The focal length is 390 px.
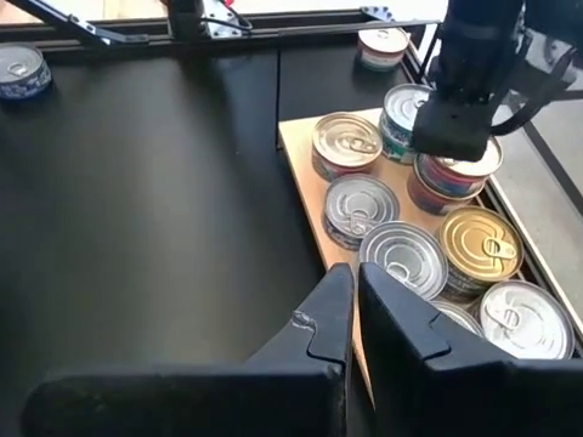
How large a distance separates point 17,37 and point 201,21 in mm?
282

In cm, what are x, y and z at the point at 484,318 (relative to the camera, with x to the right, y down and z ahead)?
(17.3, 9.0, 34.0)

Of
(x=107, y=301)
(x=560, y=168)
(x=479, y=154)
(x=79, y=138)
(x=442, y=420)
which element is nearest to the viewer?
(x=442, y=420)

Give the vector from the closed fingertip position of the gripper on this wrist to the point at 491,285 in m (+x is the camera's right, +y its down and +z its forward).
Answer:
(0.172, 0.047, 0.256)

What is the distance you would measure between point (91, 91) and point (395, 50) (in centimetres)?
48.1

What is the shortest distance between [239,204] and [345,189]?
0.147m

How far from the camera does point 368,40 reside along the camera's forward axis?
656 mm

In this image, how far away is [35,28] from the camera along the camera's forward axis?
25.38 inches

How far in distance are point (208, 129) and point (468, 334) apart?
55.9cm

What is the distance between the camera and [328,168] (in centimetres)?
46.3

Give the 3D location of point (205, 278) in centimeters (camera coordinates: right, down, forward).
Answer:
(-9.6, 6.8, 46.1)

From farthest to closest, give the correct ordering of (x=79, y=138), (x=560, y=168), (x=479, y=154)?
(x=560, y=168)
(x=79, y=138)
(x=479, y=154)

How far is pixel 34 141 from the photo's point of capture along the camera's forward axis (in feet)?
1.821

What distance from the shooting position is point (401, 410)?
0.069 m

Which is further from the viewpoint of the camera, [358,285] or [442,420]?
[358,285]

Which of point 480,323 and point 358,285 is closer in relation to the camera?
point 358,285

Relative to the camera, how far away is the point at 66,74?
24.69 inches

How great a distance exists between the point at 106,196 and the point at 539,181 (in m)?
1.716

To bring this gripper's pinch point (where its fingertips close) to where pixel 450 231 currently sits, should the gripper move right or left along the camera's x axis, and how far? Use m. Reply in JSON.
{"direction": "right", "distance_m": 0.141}

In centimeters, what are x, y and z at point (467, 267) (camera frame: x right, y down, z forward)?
(16.8, 4.7, 36.5)

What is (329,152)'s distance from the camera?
1.512ft

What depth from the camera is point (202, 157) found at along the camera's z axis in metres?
0.555

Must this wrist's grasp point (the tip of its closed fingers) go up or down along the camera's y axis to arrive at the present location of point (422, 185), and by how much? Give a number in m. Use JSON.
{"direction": "up", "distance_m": 0.056}

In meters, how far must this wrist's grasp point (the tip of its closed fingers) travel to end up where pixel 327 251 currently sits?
0.325

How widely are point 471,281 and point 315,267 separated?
180 millimetres

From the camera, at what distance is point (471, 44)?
298 mm
